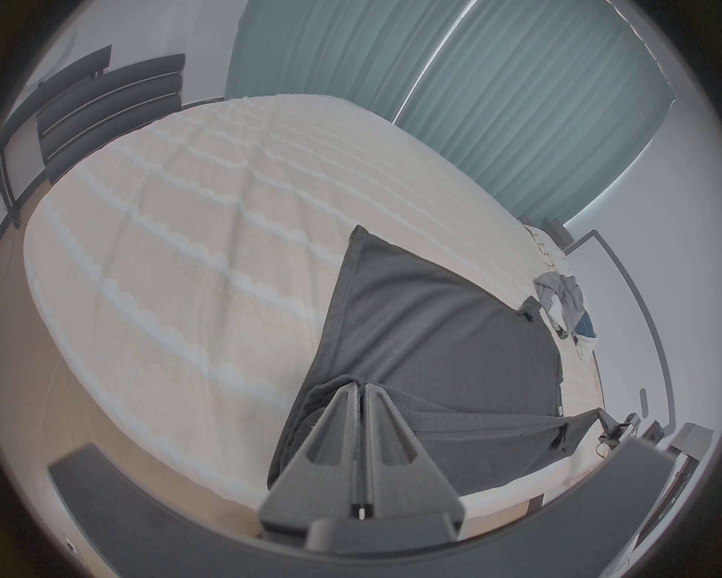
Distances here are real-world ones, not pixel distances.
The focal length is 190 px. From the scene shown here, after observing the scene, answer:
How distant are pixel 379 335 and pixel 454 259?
243 mm

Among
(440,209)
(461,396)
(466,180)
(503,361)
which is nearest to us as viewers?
(461,396)

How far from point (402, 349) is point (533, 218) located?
2.031m

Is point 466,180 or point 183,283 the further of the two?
point 466,180

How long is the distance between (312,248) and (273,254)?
4.6 cm

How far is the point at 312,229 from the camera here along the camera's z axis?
9.12 inches

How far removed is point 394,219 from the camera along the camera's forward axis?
320 millimetres

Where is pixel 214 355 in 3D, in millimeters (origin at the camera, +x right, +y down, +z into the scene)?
(-110, 50, 122)

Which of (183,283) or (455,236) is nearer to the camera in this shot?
(183,283)

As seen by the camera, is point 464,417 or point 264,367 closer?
point 264,367

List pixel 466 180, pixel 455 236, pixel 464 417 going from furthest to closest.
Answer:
pixel 466 180, pixel 455 236, pixel 464 417

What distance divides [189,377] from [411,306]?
225mm

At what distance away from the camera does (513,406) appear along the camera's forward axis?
212mm

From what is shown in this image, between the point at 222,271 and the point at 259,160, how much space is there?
221 mm

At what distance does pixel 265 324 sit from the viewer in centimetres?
15.4

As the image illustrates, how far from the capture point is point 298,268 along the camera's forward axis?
19.5cm

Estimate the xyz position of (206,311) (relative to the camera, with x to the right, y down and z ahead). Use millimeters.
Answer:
(-124, 18, 133)

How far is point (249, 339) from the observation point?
14.2 cm

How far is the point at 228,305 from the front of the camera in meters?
0.146

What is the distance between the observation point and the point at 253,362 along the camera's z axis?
135 millimetres

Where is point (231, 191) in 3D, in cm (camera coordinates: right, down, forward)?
(-16.2, -12.3, 20.3)

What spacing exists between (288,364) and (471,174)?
1.756 metres

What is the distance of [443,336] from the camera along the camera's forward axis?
0.740 ft
